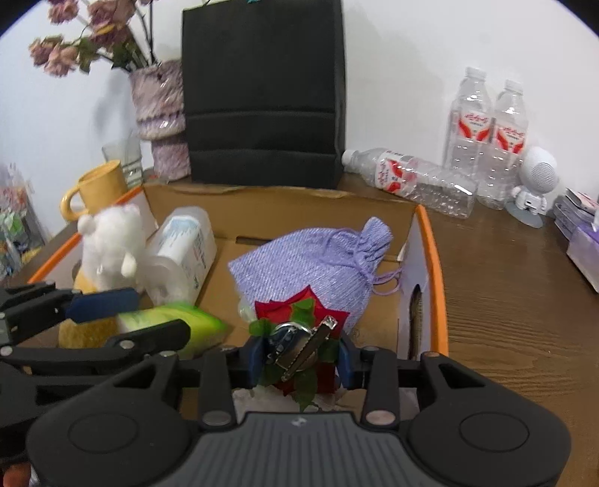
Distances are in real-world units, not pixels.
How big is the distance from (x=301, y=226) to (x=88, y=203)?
0.403 metres

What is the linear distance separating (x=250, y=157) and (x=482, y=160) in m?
0.371

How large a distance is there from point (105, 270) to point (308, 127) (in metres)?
0.313

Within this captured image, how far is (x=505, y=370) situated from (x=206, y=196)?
0.342m

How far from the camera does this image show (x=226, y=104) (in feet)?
1.182

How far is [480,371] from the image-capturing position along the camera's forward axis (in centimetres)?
18.0

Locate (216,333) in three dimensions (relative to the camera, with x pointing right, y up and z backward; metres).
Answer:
(-0.063, -0.048, -0.202)

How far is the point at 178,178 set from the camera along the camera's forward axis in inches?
19.36

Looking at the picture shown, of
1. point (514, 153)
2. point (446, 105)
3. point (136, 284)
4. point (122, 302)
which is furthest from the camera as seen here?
point (446, 105)

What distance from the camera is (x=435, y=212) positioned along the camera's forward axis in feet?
1.200

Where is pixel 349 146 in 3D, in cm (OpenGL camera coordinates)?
(8.8, 22.4, -46.2)

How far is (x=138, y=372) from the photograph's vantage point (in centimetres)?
7.3

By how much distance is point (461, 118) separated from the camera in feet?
1.058

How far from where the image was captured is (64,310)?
0.401 feet

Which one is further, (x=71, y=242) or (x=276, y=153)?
(x=276, y=153)

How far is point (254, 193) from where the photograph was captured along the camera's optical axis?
27.3 centimetres

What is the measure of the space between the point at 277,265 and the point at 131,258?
104 millimetres

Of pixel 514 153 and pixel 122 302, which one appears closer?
pixel 122 302

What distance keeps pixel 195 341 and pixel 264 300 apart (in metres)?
0.058

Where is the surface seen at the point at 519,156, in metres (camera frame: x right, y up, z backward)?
(0.349, 0.182, -0.311)

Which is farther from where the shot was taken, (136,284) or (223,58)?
(223,58)

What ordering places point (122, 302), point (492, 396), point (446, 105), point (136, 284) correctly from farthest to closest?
point (446, 105) → point (136, 284) → point (122, 302) → point (492, 396)

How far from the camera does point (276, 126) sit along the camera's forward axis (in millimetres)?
364
